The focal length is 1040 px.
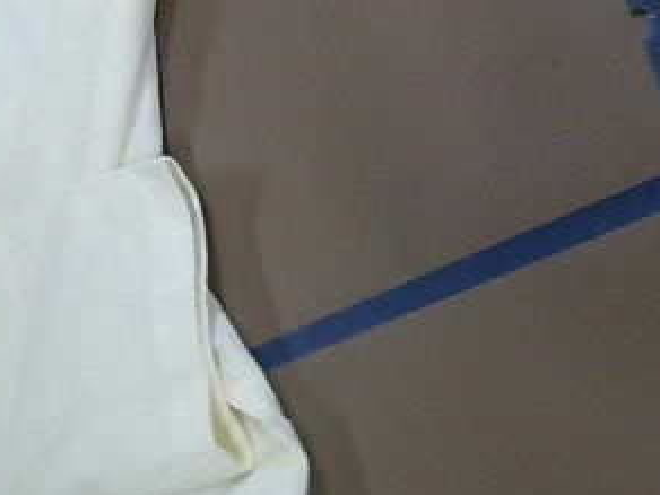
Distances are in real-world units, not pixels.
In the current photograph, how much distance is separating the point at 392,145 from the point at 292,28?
62mm

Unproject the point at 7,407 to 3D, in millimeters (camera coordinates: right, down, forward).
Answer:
(-124, 62, 437)

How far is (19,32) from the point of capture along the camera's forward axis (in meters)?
0.452

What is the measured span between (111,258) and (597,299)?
186 mm

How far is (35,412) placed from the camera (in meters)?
0.428

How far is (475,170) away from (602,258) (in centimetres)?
5.1

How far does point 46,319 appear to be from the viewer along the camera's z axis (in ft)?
1.401

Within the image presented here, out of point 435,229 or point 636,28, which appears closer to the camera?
point 636,28

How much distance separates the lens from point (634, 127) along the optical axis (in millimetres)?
305

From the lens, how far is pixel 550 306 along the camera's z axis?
0.318m

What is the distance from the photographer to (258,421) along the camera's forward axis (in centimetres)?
36.6

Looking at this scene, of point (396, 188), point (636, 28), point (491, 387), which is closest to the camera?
point (636, 28)

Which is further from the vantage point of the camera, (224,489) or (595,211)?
(224,489)

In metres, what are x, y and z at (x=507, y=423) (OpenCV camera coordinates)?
(0.055, 0.055, 0.325)

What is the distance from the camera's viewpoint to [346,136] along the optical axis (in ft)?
1.190

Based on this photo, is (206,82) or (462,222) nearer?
(462,222)

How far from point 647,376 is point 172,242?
6.95 inches

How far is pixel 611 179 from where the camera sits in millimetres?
308

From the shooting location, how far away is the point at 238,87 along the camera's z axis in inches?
15.34

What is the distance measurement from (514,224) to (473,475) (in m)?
0.079

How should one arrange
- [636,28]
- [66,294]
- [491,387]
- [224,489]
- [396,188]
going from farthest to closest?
[66,294]
[224,489]
[396,188]
[491,387]
[636,28]

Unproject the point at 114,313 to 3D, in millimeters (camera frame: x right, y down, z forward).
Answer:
(-78, 23, 403)

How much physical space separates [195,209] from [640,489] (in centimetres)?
18.3
